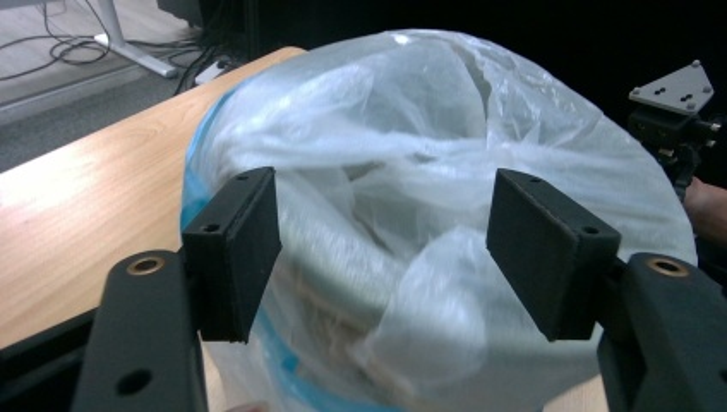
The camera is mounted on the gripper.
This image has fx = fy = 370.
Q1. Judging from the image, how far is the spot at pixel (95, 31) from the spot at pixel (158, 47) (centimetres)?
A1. 29.5 centimetres.

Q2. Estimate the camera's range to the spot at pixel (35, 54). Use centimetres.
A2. 164.1 centimetres.

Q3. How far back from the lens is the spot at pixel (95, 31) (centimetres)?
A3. 179.9 centimetres.

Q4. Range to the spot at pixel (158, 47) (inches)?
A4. 72.6 inches.

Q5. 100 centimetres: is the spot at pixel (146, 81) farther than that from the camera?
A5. Yes.

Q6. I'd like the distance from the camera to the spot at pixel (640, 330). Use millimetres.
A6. 61 millimetres.

